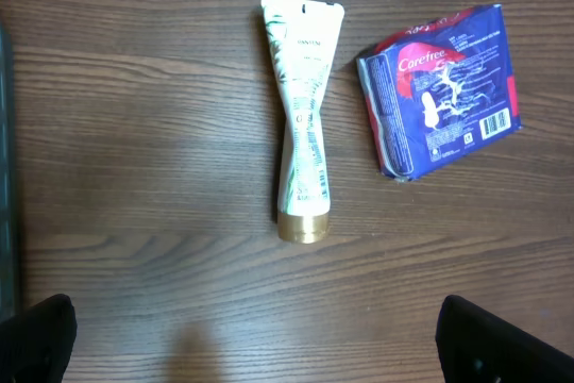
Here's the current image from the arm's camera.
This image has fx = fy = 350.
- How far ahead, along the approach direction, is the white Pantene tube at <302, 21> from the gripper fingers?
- 24.8 centimeters.
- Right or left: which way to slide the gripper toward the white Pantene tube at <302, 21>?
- Right.
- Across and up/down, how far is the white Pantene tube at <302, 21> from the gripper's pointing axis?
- Right by 4.3 centimeters; up by 7.4 centimeters.
